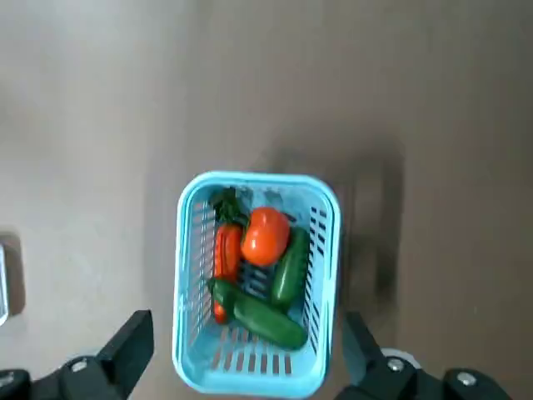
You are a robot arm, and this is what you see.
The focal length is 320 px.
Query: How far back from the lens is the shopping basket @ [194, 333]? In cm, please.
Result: 45.0 cm, roughly.
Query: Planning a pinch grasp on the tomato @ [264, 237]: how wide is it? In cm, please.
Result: About 6.5 cm.
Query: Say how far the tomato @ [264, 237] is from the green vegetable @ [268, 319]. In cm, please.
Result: About 12.3 cm.
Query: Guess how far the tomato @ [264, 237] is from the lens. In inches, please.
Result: Around 18.3 in.
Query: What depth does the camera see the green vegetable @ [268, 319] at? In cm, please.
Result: Depth: 47.4 cm.
